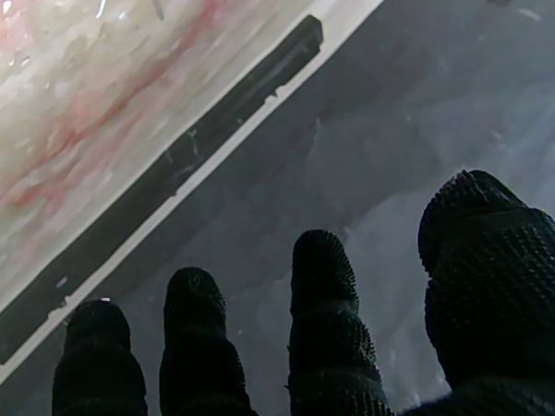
If you measured straight from pixel (314, 21) to pixel (261, 79) with a ruler, what would you get?
(A) 0.285 metres (B) 0.063 metres (C) 0.104 metres (D) 0.172 metres
C
Estimate the distance from the camera to pixel (261, 79).
(A) 1.774 metres (B) 0.605 metres (C) 1.240 metres (D) 0.866 metres
B
distance camera pixel (280, 361)
(A) 0.274 metres (B) 0.536 metres
B
how much farther is pixel (167, 169) compared to pixel (6, 23)
(A) 0.176 metres (B) 1.261 metres (C) 0.339 metres (D) 0.654 metres
C
How far does the camera sit from pixel (115, 236)?
(A) 2.507 metres (B) 0.558 metres (C) 1.182 metres (D) 5.316 metres
B
Could you estimate how far pixel (314, 21) is from the camera?
(A) 0.310 metres (B) 0.626 metres (C) 1.265 metres (D) 2.556 metres
B
What's the distance from my viewpoint to pixel (475, 110)?
(A) 0.600 metres (B) 0.344 metres
A
